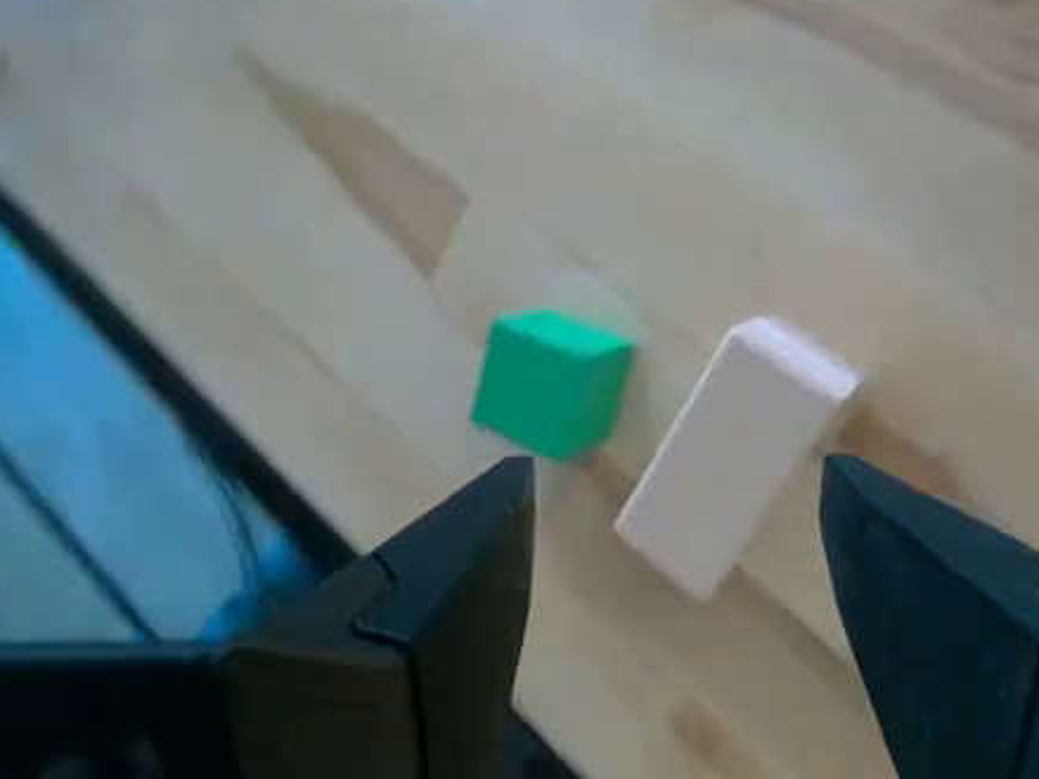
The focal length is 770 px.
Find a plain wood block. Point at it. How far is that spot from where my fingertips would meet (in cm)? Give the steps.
Where the fingertips would meet: at (689, 485), depth ~ 10.9 cm
Plain wood block: at (775, 389), depth ~ 16.9 cm
Ahead = object depth - fingertip depth = 16.9 - 10.9 = 6.0 cm
Right of the fingertips ~ 2.4 cm
Down from the fingertips ~ -1.1 cm
Straight-line distance = sqrt(ahead**2 + right**2 + down**2) = sqrt(6.0**2 + 2.4**2 + (-1.1)**2) = 6.6 cm
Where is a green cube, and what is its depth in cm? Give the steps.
Position in the image: (555, 361)
Edges: (483, 368), (618, 401)
Size in the image = sqrt((618 - 483)**2 + (401 - 368)**2) = 139 px
Physical size ~ 3.8 cm
Distance = focal length * physical size / size in the image = 770 * 3.8 / 139 = 21.1 cm
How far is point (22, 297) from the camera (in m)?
0.349
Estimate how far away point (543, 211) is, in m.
0.222
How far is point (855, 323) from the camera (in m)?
0.187
